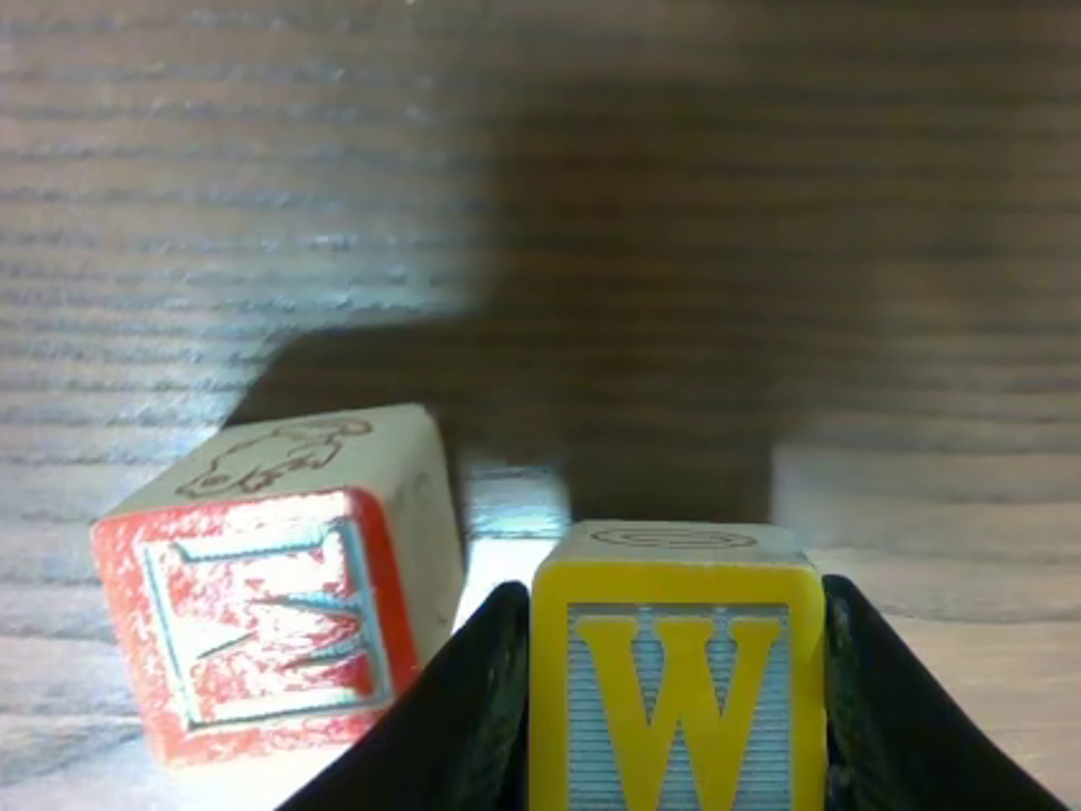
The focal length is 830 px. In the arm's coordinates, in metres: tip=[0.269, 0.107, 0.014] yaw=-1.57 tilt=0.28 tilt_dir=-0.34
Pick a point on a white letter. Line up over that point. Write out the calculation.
White letter: at (273, 596)
Spot straight below the gripper: (659, 652)
Error right in the picture: about -0.041 m
Error up in the picture: about 0.010 m
Picture right, in the arm's axes = (cos(yaw), sin(yaw)) = (cos(-1.57), sin(-1.57)) = (0.001, -1.000)
Picture up, in the arm's axes = (-sin(yaw), cos(yaw)) = (1.000, 0.001)
Move = error right * picture right + error up * picture up = -0.041 * (0.001, -1.000) + 0.010 * (1.000, 0.001) = (0.010, 0.041) m
Goal = tip + move = (0.269, 0.107) + (0.010, 0.041) = (0.279, 0.148) m
Distance to move = sqrt(0.010^2 + 0.041^2) = 0.042 m
Lined up to begin with (within 0.02 m)? 0.042 >= 0.02, so no
